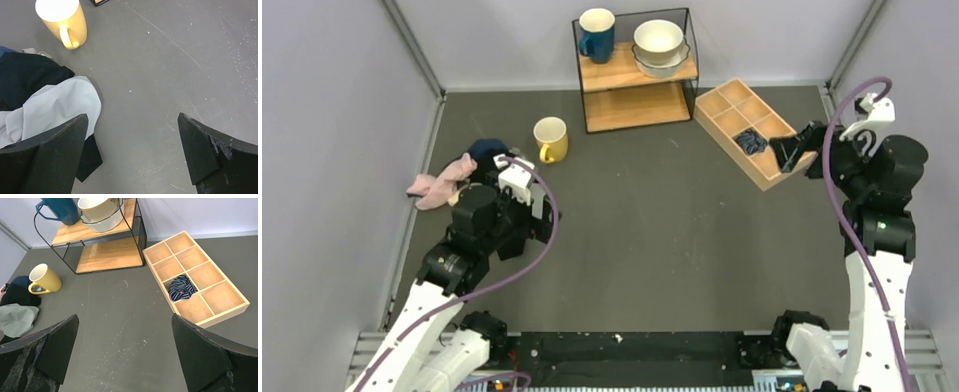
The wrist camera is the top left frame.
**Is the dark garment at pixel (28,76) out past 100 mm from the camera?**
yes

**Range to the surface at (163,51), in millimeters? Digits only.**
379

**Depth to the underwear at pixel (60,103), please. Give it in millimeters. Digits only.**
285

